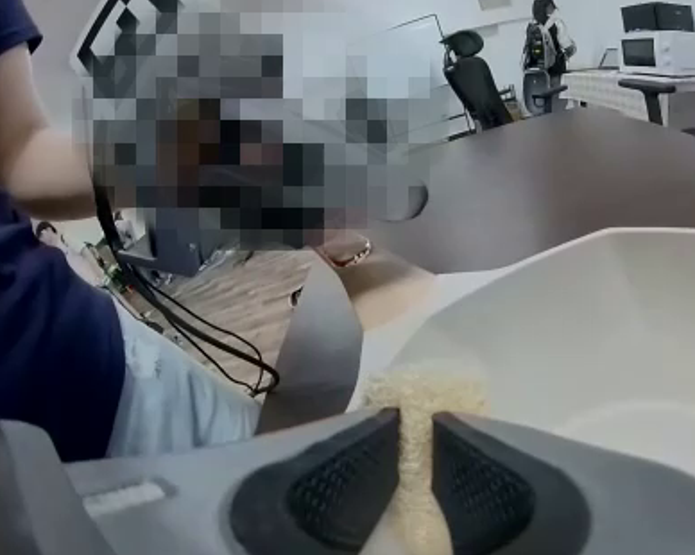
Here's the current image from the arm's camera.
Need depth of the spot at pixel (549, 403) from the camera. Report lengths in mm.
127 mm
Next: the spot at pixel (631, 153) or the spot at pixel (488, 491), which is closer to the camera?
the spot at pixel (488, 491)
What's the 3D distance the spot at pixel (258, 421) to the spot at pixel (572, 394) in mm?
282 mm
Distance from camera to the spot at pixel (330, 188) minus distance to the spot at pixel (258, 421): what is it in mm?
-143 mm
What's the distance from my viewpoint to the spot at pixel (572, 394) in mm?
123 mm
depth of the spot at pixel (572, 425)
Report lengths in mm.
117 mm
